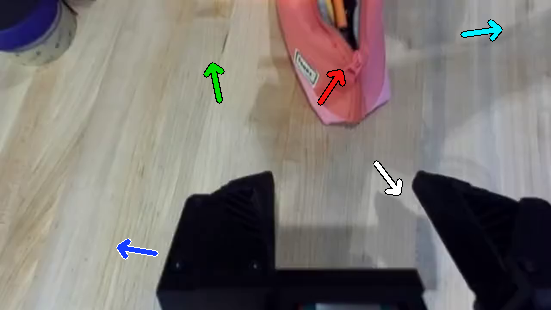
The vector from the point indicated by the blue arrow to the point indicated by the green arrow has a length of 0.221 meters.
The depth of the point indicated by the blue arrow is 0.315 meters.
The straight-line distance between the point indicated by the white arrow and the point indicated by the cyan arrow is 0.220 meters.
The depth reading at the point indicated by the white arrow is 0.307 meters.
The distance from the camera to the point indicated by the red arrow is 0.268 meters.
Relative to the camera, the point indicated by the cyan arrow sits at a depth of 0.347 meters.
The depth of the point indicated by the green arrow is 0.365 meters.
